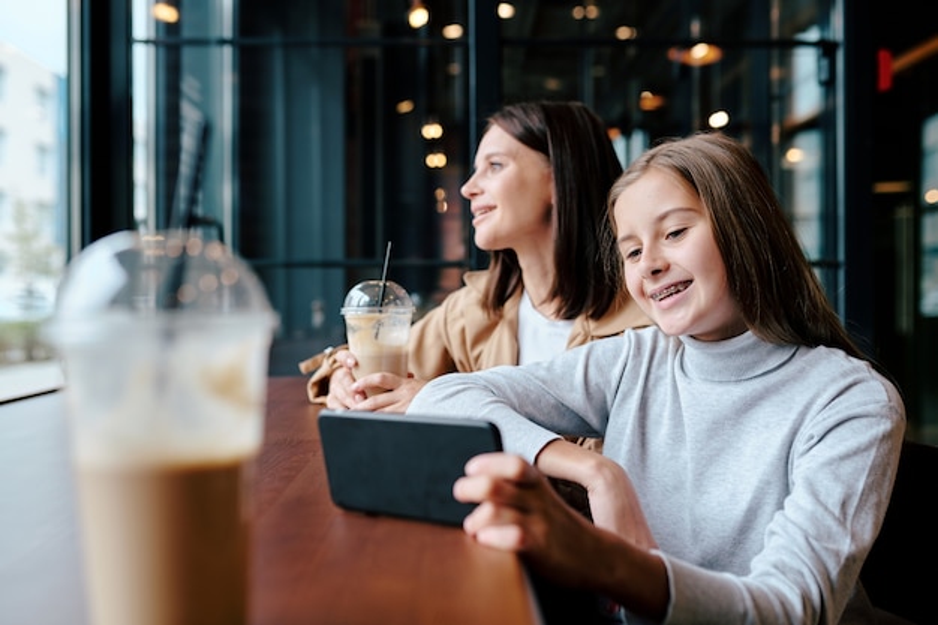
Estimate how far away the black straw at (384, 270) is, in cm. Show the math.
Endpoints: (389, 241), (380, 307)
Real size ~ 13.2 cm
Size in pixels = sqrt((389 - 380)**2 + (307 - 241)**2) = 67 px
Focal length ~ 810 px
Distance from the camera = focal length * real size / size in pixels = 810 * 13.2 / 67 = 159.6 cm
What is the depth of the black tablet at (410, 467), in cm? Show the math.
Endpoints: (318, 434), (502, 448)
Real size ~ 17.1 cm
Size in pixels = sqrt((502 - 318)**2 + (448 - 434)**2) = 185 px
Distance from the camera = focal length * real size / size in pixels = 810 * 17.1 / 185 = 74.9 cm
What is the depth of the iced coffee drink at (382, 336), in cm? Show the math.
Endpoints: (376, 280), (376, 373)
Real size ~ 18.5 cm
Size in pixels = 373 - 280 = 93 px
Distance from the camera = focal length * real size / size in pixels = 810 * 18.5 / 93 = 161.1 cm
